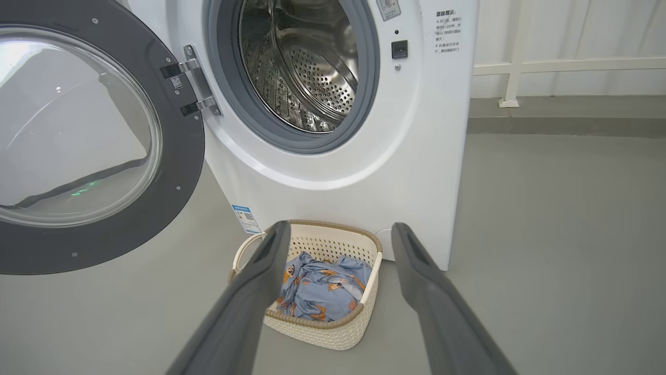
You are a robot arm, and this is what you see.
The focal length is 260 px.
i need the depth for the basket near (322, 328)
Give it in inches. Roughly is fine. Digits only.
15
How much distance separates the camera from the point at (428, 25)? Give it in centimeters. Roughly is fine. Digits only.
29
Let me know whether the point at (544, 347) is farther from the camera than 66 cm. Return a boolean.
False
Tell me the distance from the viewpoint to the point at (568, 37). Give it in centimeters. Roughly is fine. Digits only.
83
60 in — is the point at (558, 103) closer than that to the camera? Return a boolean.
True
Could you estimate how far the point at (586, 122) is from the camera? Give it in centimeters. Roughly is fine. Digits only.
85
